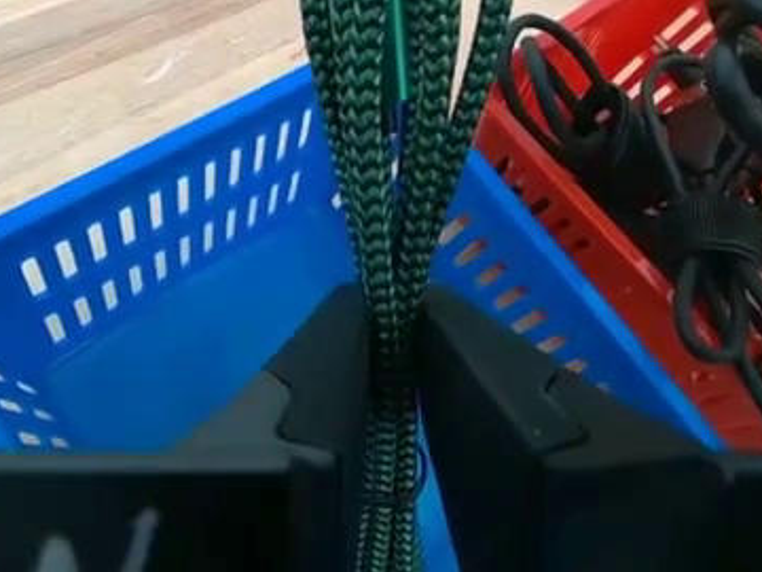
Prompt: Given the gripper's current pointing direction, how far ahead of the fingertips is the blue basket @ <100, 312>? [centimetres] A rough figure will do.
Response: 5 centimetres

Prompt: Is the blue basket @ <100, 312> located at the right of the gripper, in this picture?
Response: no

